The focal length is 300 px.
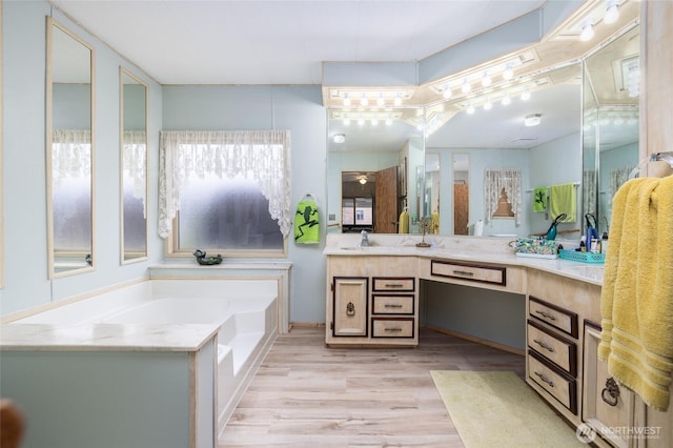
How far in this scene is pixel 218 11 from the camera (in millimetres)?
2068

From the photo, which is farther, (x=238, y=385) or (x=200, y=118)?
(x=200, y=118)

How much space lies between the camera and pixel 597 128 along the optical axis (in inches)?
80.0

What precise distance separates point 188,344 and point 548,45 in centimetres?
278

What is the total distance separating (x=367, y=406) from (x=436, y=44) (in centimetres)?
273

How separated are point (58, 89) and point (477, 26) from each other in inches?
116

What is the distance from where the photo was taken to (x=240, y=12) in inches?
81.7

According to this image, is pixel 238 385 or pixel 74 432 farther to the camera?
pixel 238 385

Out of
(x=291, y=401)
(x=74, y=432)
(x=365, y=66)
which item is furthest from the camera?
(x=365, y=66)

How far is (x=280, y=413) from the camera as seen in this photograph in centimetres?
176

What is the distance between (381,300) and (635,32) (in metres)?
2.39

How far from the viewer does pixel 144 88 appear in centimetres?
289

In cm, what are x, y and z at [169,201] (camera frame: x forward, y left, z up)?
(314, 175, 24)

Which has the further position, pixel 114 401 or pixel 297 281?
pixel 297 281

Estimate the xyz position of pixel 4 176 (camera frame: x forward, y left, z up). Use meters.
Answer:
(1.66, 1.84, 0.27)

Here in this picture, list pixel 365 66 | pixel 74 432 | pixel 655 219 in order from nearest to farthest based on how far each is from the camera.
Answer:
pixel 655 219 → pixel 74 432 → pixel 365 66

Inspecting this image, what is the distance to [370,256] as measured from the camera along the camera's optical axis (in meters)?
2.59

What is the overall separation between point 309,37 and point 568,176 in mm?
2239

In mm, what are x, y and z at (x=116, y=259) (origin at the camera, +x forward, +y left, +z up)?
(2545, 1874, -300)

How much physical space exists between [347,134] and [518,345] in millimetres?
2507

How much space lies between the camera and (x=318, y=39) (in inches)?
93.3

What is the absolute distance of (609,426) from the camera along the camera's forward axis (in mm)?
1369

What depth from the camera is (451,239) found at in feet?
9.42
